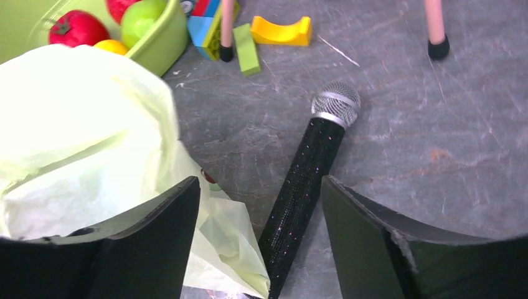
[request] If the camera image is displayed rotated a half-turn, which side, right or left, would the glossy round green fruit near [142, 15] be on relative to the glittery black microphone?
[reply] right
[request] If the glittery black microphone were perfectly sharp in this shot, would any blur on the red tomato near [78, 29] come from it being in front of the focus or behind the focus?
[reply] behind the focus
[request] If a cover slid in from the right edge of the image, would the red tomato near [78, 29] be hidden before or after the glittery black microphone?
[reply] after
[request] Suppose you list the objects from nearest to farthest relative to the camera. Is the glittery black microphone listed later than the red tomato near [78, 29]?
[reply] no
